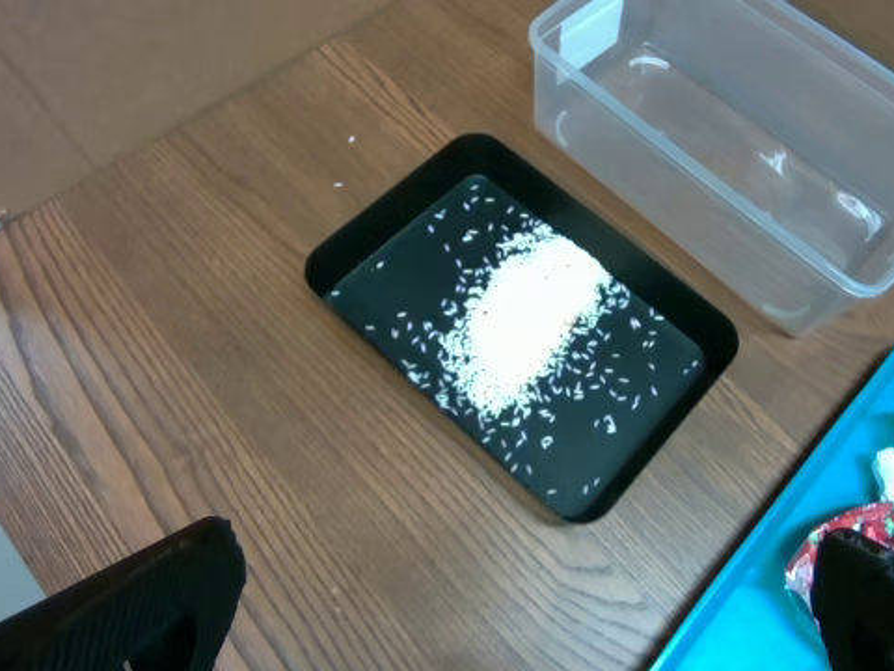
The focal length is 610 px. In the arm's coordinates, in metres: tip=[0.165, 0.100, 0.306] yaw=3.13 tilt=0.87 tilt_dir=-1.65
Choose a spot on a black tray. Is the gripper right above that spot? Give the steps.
Black tray: at (475, 157)
Where the gripper would land: (481, 590)
Offset right in the picture ~ -0.019 m
Offset up in the picture ~ 0.325 m
Picture right, in the arm's axes = (cos(yaw), sin(yaw)) = (cos(3.13), sin(3.13)) = (-1.000, 0.012)
Picture up, in the arm's axes = (-sin(yaw), cos(yaw)) = (-0.012, -1.000)
Move = offset right * picture right + offset up * picture up = -0.019 * (-1.000, 0.012) + 0.325 * (-0.012, -1.000) = (0.015, -0.325) m
Goal = tip + move = (0.165, 0.100) + (0.015, -0.325) = (0.180, -0.225) m
Length of the move = sqrt(0.015**2 + (-0.325)**2) = 0.325 m
Lined up (within 0.02 m)? 0.325 >= 0.02, so no
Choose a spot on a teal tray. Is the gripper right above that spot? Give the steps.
Teal tray: at (747, 630)
Where the gripper would land: (481, 590)
Offset right in the picture ~ 0.169 m
Offset up in the picture ~ -0.022 m
Picture right, in the arm's axes = (cos(yaw), sin(yaw)) = (cos(3.13), sin(3.13)) = (-1.000, 0.012)
Picture up, in the arm's axes = (-sin(yaw), cos(yaw)) = (-0.012, -1.000)
Move = offset right * picture right + offset up * picture up = 0.169 * (-1.000, 0.012) + (-0.022) * (-0.012, -1.000) = (-0.169, 0.024) m
Goal = tip + move = (0.165, 0.100) + (-0.169, 0.024) = (-0.004, 0.124) m
Length of the move = sqrt((-0.169)**2 + 0.024**2) = 0.171 m
Lined up (within 0.02 m)? 0.171 >= 0.02, so no
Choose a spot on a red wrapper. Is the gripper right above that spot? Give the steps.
Red wrapper: at (876, 520)
Where the gripper would land: (481, 590)
Offset right in the picture ~ 0.255 m
Offset up in the picture ~ 0.044 m
Picture right, in the arm's axes = (cos(yaw), sin(yaw)) = (cos(3.13), sin(3.13)) = (-1.000, 0.012)
Picture up, in the arm's axes = (-sin(yaw), cos(yaw)) = (-0.012, -1.000)
Move = offset right * picture right + offset up * picture up = 0.255 * (-1.000, 0.012) + 0.044 * (-0.012, -1.000) = (-0.256, -0.041) m
Goal = tip + move = (0.165, 0.100) + (-0.256, -0.041) = (-0.091, 0.059) m
Length of the move = sqrt((-0.256)**2 + (-0.041)**2) = 0.259 m
Lined up (within 0.02 m)? 0.259 >= 0.02, so no
